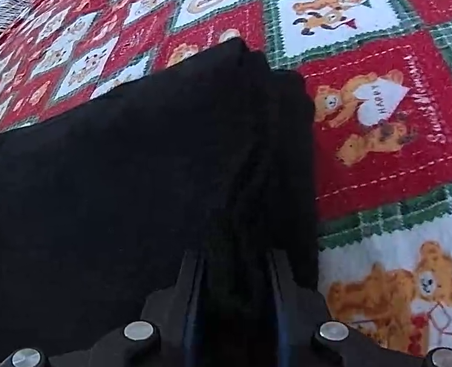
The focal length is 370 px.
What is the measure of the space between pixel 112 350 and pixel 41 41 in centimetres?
66.8

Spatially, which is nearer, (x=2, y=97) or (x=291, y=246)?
(x=291, y=246)

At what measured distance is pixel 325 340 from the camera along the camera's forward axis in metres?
0.073

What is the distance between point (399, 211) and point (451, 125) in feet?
0.141

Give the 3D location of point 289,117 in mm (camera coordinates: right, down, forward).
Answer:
(27, -28, 154)

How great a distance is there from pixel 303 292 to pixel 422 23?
160 mm

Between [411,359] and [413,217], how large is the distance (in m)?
0.063

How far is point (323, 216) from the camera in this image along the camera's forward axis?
0.140 meters

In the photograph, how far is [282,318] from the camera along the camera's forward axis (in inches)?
3.31

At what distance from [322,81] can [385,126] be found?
0.155 feet

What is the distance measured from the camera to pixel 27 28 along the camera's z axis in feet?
2.536

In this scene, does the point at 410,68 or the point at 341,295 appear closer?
the point at 341,295

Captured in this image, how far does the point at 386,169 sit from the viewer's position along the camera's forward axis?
0.135 m

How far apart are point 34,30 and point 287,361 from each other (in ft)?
2.606

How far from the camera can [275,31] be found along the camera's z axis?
0.226 metres

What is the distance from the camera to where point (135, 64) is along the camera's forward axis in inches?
12.12

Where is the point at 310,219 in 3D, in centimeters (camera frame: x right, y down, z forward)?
(3.1, 1.3, 13.2)

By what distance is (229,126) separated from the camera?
151mm

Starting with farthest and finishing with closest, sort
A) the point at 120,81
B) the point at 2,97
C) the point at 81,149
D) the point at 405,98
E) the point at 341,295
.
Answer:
the point at 2,97 → the point at 120,81 → the point at 81,149 → the point at 405,98 → the point at 341,295

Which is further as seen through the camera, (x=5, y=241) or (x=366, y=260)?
(x=5, y=241)

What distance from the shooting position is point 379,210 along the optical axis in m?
0.128

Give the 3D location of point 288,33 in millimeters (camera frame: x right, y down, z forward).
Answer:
(39, -94, 218)

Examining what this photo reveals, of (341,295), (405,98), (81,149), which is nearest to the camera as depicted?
(341,295)
